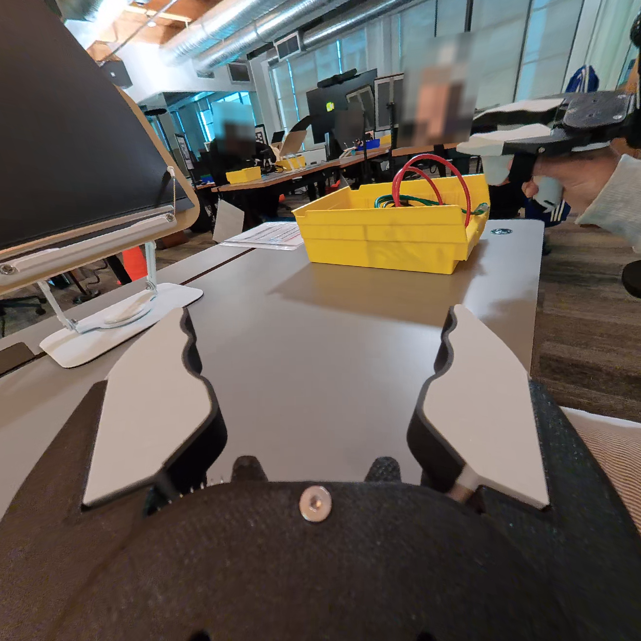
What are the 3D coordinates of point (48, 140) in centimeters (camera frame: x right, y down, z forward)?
(-33.8, -22.3, 33.4)

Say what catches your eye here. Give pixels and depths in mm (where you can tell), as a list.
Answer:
- grey table (312, 364): 291 mm
- green cord (417, 199)
- yellow bin (381, 239): 423 mm
- paper sheet (267, 236): 766 mm
- white stand (114, 322): 440 mm

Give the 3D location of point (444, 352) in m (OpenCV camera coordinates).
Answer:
(0.044, 0.011, 0.095)

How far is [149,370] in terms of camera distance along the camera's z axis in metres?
0.085

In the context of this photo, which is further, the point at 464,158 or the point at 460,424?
the point at 464,158

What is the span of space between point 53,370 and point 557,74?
297.39 inches

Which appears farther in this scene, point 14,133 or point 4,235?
point 14,133

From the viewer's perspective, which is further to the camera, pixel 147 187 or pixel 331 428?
pixel 147 187

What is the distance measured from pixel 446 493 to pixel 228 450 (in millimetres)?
199

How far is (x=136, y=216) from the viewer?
38.1 centimetres

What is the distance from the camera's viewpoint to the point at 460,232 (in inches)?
13.97

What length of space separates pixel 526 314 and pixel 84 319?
2.235 ft

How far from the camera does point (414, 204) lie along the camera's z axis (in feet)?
1.785

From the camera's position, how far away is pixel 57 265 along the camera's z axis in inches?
12.37

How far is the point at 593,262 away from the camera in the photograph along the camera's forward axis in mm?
1708

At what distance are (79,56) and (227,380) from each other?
507 millimetres

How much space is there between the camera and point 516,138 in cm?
29.6

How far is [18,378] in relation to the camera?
0.366 meters
